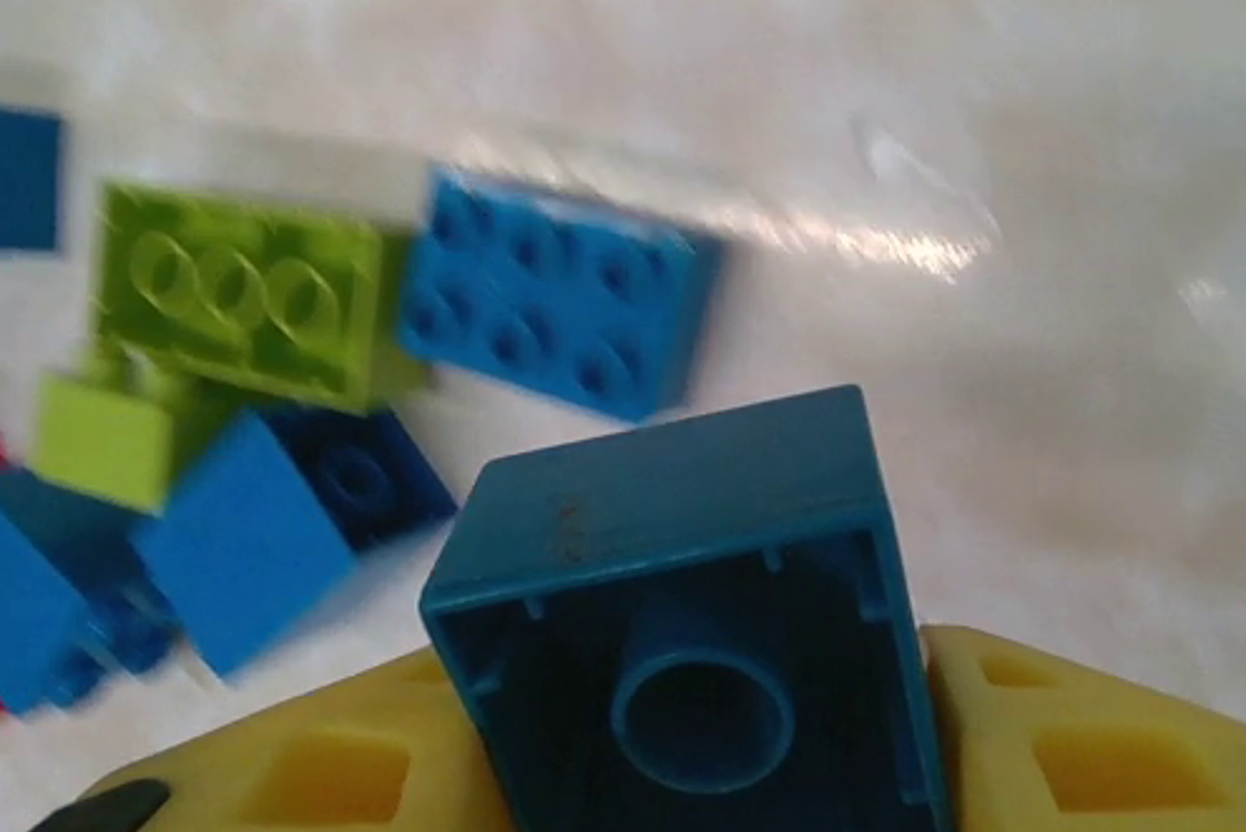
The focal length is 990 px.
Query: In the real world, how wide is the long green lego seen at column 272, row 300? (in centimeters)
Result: 3.3 cm
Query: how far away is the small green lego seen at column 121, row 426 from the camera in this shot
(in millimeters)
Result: 174 mm
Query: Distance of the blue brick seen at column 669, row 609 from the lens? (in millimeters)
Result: 73 mm
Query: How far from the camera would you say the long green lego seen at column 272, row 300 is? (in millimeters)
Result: 175 mm
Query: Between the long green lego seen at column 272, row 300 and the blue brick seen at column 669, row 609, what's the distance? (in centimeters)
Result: 12.9 cm
